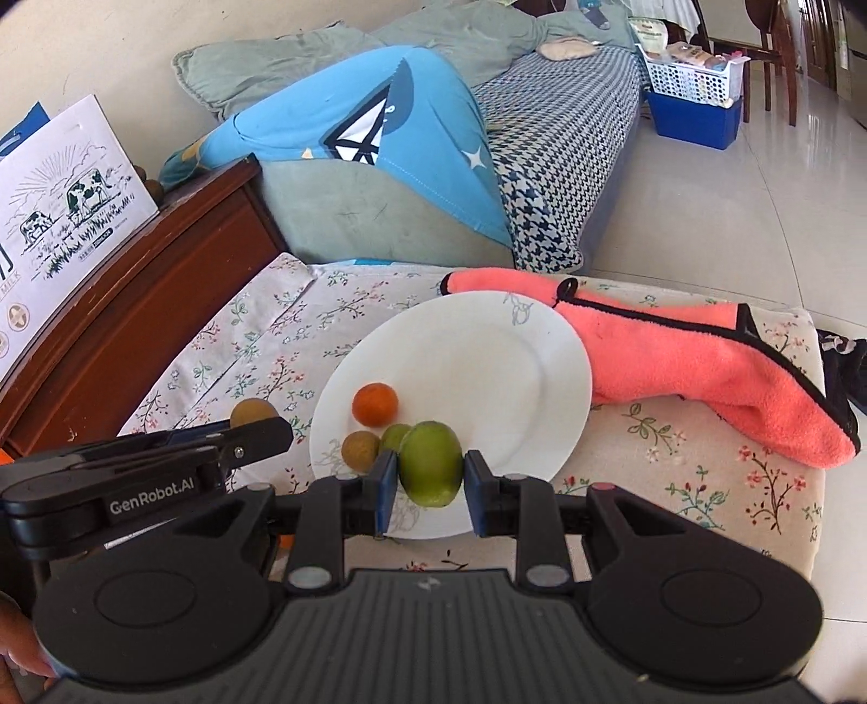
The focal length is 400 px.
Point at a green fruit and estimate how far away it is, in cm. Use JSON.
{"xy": [432, 458], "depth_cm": 13.7}
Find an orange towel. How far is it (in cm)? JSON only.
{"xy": [703, 353], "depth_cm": 19.8}
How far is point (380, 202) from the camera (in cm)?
41.9
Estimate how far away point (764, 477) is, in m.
0.175
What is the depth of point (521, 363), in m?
0.283
